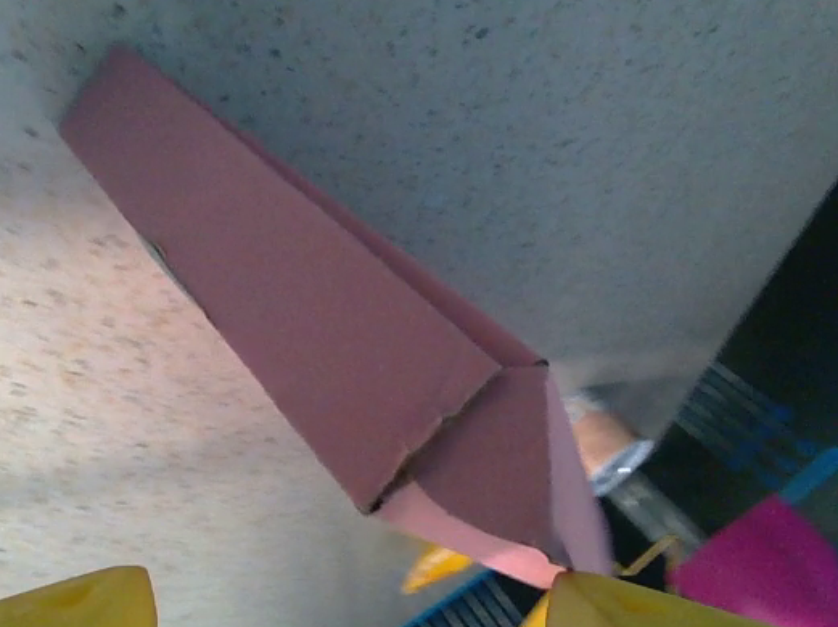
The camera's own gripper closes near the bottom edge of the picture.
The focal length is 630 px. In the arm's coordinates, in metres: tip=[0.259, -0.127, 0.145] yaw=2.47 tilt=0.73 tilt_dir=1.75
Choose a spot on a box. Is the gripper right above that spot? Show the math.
Box: at (309, 311)
Where the gripper would land: (61, 161)
Error right in the picture ≈ 0.018 m
Error up in the picture ≈ 0.017 m (measured in the arm's xy plane; from this camera angle, the point appears below the landing spot)
Picture right, in the arm's axes = (cos(yaw), sin(yaw)) = (cos(2.47), sin(2.47)) = (-0.783, 0.622)
Picture up, in the arm's axes = (-sin(yaw), cos(yaw)) = (-0.622, -0.783)
Move = error right × picture right + error up × picture up = 0.018 × (-0.783, 0.622) + 0.017 × (-0.622, -0.783) = (-0.025, -0.002) m
Goal = tip + move = (0.259, -0.127) + (-0.025, -0.002) = (0.234, -0.129) m
Distance to move = √((-0.025)² + (-0.002)²) = 0.025 m
Lined up (within 0.02 m)? 0.025 ≥ 0.02, so no
